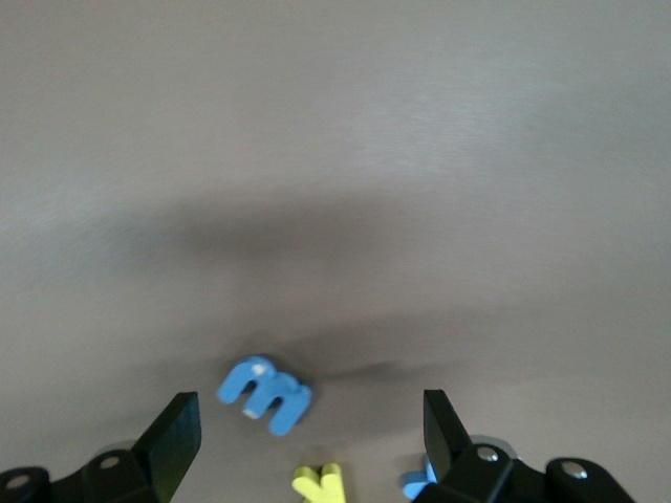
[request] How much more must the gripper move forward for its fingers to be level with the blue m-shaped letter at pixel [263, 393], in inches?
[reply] In the gripper's forward direction, the gap from the tips to the blue m-shaped letter at pixel [263, 393] measures 0.5 inches.
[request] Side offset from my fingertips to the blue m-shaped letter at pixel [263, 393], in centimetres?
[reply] In the left-right direction, the blue m-shaped letter at pixel [263, 393] is displaced from the claw by 2.2 centimetres left.
